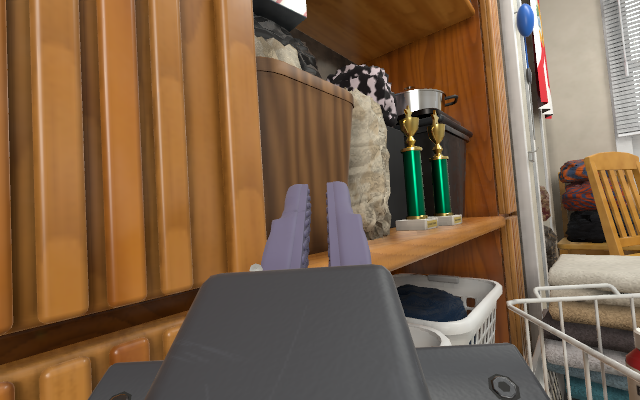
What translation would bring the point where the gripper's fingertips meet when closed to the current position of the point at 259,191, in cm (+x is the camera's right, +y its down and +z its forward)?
(-4.3, -0.4, 5.5)

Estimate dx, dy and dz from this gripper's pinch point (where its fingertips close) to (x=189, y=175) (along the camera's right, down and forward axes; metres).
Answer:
(-0.083, -0.014, 0.028)

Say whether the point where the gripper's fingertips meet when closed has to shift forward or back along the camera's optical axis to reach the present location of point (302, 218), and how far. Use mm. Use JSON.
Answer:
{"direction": "back", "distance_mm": 38}

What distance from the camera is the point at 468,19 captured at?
1066mm

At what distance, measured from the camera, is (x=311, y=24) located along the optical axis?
1.04 m

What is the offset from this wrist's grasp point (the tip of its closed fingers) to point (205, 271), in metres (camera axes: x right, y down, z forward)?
(-0.074, 0.048, 0.031)

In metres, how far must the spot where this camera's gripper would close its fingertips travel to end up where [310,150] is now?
0.19

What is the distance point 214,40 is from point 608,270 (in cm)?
96.0

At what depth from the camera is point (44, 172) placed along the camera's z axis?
0.14 meters

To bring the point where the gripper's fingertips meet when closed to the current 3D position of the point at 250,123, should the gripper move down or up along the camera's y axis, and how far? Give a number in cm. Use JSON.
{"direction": "up", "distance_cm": 5.4}

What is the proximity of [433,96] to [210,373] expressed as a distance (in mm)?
1024

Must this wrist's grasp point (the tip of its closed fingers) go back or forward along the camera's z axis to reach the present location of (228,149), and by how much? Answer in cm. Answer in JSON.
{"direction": "forward", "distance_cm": 4.0}

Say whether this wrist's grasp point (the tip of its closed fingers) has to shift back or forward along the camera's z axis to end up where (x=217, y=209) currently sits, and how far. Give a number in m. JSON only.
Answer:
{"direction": "forward", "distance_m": 0.041}

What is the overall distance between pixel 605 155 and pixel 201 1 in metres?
1.88

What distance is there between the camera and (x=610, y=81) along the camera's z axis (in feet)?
6.68

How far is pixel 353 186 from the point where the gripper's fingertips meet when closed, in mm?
325

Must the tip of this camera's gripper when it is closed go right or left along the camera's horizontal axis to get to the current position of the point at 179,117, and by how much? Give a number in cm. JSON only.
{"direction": "left", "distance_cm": 8.5}

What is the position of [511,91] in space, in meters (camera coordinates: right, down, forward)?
(0.758, -0.429, 1.214)

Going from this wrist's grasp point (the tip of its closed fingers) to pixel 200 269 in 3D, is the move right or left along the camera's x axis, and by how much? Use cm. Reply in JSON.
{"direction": "left", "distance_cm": 7.6}

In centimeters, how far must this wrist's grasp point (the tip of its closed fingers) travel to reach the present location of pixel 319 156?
20.4
